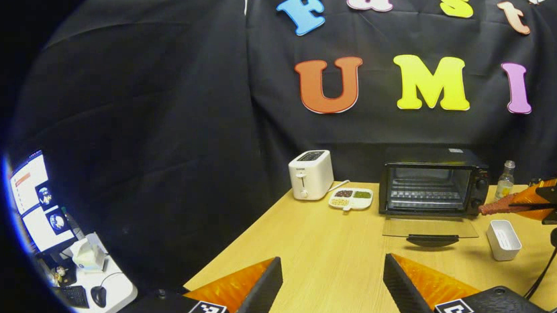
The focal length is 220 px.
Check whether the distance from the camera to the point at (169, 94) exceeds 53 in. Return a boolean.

false

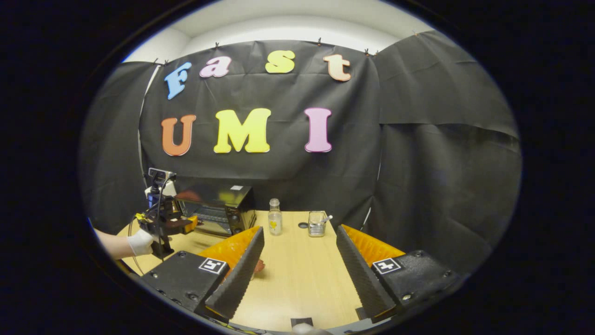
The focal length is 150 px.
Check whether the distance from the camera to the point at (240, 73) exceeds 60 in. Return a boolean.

false

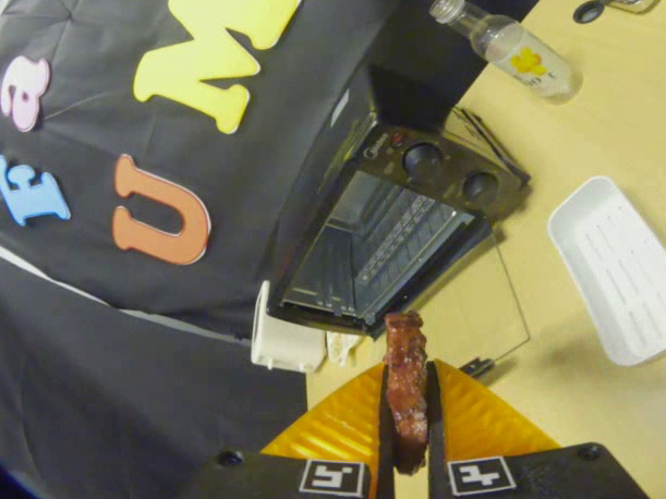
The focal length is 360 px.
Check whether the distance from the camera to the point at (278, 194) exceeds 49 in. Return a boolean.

false

